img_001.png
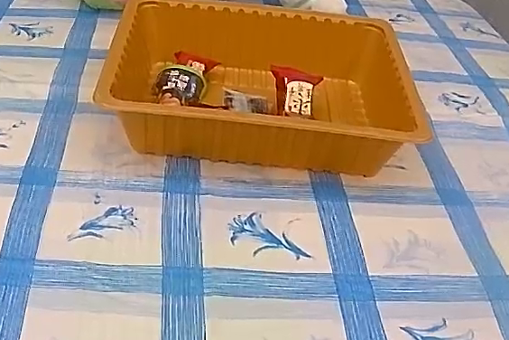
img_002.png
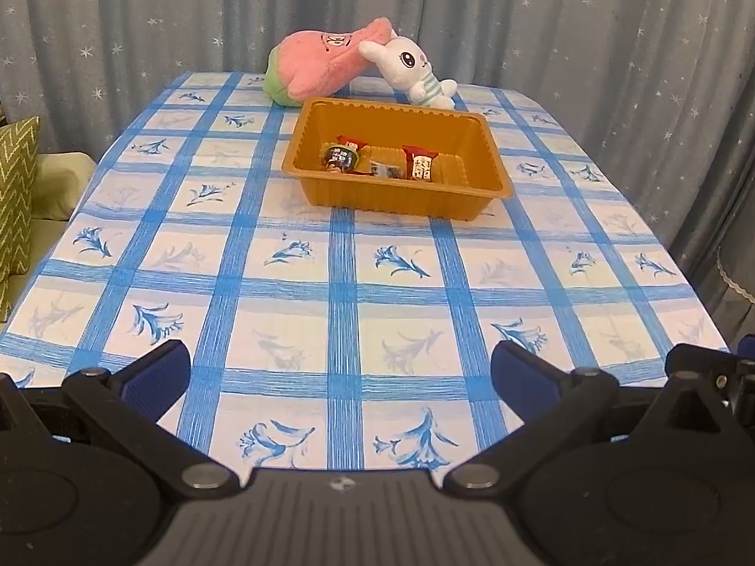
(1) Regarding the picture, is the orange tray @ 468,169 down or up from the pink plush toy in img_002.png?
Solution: down
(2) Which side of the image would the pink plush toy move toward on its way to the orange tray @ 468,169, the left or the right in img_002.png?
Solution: right
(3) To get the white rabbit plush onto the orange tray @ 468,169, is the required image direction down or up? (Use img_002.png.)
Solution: down
